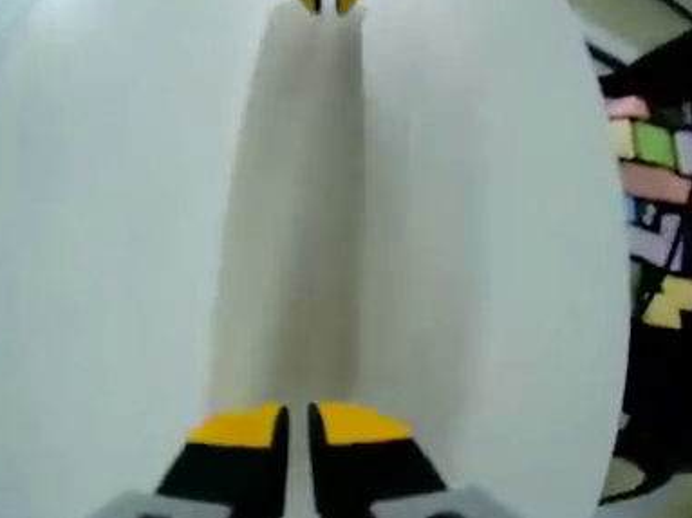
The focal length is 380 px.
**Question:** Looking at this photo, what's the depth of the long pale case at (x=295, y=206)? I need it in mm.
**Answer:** 190

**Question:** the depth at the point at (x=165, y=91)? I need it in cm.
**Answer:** 20.4

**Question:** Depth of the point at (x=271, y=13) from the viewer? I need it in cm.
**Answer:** 22.1

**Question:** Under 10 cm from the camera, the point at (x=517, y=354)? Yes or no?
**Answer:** No

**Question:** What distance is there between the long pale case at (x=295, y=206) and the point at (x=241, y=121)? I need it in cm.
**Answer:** 6.3

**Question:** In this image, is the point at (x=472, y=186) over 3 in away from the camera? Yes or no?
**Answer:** Yes

